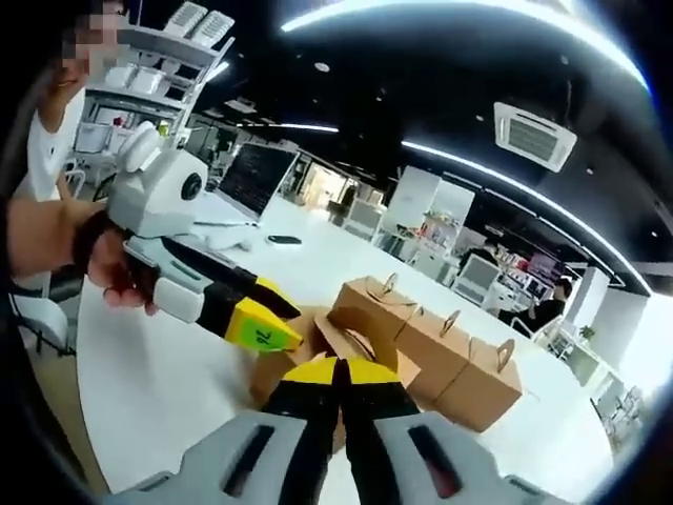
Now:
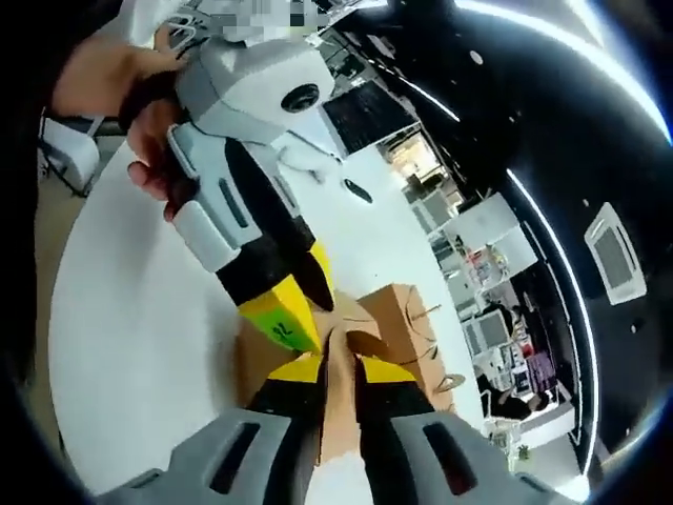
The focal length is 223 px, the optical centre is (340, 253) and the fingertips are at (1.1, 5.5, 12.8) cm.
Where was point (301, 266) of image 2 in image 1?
[254, 293]
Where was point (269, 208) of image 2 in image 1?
[212, 268]
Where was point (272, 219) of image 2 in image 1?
[217, 273]
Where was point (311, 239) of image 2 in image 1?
[253, 276]
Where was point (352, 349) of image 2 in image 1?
[341, 328]
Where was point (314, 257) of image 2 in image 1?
[263, 285]
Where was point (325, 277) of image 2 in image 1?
[280, 295]
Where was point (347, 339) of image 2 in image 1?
[331, 322]
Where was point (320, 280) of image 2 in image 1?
[276, 297]
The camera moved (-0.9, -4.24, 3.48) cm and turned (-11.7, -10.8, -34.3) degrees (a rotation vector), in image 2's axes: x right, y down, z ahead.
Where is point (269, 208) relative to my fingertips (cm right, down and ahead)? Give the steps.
In image 1: (212, 268)
Lens distortion: too large to triangulate
Depth ~ 13.4 cm
Right of the camera ~ -4.5 cm
Down from the camera ~ -2.9 cm
From the fingertips = (right, down, depth) - fingertips = (-4.5, -2.9, 13.4) - (1.1, 5.5, 12.8) = (-5.6, -8.4, 0.6) cm
If I closed now, would that point be between the fingertips? no
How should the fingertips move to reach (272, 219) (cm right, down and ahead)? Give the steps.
In image 1: (217, 273)
Lens distortion: too large to triangulate
Depth ~ 13.7 cm
Right of the camera ~ -4.4 cm
Down from the camera ~ -2.2 cm
From the fingertips = (right, down, depth) - fingertips = (-4.4, -2.2, 13.7) - (1.1, 5.5, 12.8) = (-5.5, -7.7, 0.9) cm
If I closed now, would that point be between the fingertips? no
